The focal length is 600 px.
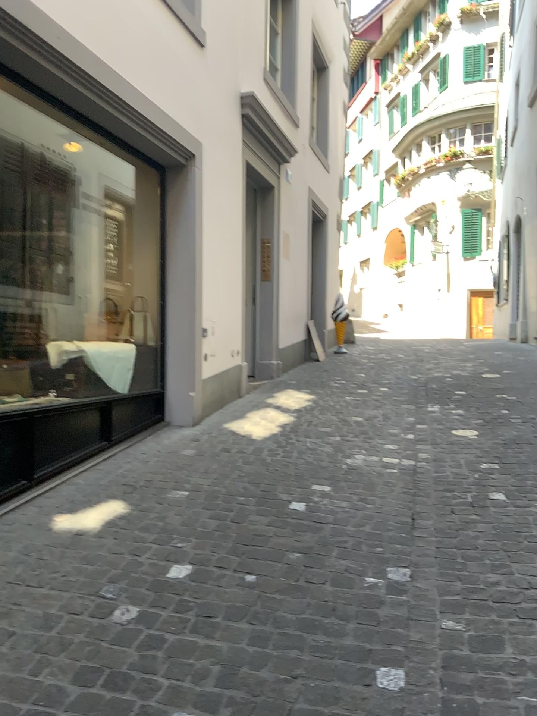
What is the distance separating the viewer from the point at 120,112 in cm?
370

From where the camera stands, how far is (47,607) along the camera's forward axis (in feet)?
7.16

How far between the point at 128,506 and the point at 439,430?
244 cm

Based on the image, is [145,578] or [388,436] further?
[388,436]

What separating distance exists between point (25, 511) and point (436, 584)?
2.01 meters

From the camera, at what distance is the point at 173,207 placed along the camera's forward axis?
191 inches

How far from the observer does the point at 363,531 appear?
9.26ft

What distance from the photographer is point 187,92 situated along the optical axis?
4.63 metres

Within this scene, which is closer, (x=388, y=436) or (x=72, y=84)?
(x=72, y=84)

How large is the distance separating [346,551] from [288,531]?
0.32m

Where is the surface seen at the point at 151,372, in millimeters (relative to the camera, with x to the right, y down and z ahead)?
(-975, 132, 4902)

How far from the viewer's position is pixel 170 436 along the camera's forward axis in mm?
4367

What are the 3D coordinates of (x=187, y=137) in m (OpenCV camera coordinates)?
(-0.63, -1.68, 4.57)

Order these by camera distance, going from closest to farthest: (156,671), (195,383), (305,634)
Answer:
(156,671), (305,634), (195,383)

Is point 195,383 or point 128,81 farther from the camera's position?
point 195,383

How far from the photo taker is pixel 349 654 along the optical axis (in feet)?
6.36

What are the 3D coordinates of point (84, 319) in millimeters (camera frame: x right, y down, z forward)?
(-1451, -289, 4660)

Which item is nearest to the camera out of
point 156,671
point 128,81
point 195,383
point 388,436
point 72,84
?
point 156,671

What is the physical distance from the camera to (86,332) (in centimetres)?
465

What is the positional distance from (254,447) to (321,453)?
1.55 feet

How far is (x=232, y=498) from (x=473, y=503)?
1.26 m

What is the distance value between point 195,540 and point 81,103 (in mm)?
2617

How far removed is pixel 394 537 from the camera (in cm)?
276
